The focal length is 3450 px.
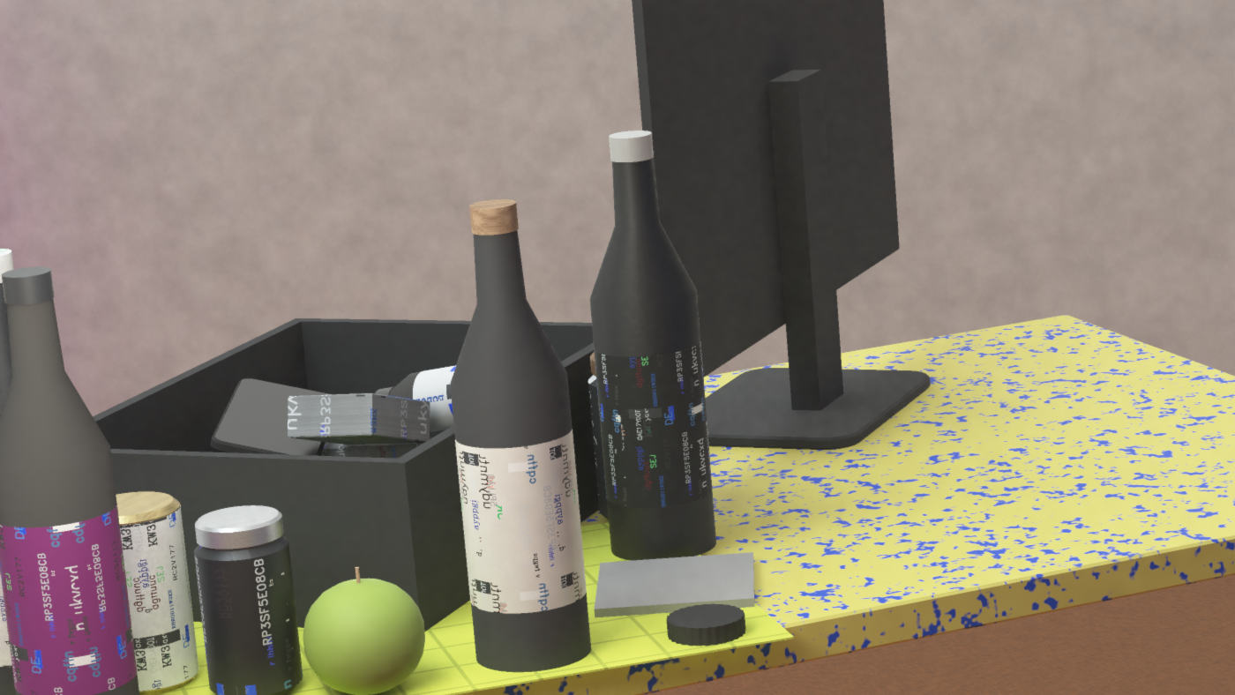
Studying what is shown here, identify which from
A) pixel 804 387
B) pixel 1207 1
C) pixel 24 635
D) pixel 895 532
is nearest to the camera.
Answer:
pixel 24 635

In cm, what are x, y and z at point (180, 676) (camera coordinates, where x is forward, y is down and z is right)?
(224.6, 21.5, -28.5)

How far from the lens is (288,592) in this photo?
2.209 m

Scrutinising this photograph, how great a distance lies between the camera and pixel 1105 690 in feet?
16.221

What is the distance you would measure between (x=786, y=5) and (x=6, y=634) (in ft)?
2.994

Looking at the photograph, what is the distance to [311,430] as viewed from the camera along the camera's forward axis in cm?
246.2

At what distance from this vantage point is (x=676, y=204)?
257.7 cm

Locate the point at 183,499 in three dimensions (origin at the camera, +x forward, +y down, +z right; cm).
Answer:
(237.3, 10.5, -29.9)

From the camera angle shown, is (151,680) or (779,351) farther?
(779,351)

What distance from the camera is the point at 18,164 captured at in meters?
5.622

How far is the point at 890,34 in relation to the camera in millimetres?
5413

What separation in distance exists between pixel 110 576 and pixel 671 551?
47.4cm

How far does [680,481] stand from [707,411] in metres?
0.389

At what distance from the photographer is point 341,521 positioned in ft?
7.632

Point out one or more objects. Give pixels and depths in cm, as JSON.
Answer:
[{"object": "bottle", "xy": [516, 468], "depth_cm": 219.5}, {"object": "box", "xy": [358, 419], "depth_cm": 244.5}]

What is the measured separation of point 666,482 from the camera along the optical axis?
243.0 centimetres

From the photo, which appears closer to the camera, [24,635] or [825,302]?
[24,635]

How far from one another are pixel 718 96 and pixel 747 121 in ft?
0.207
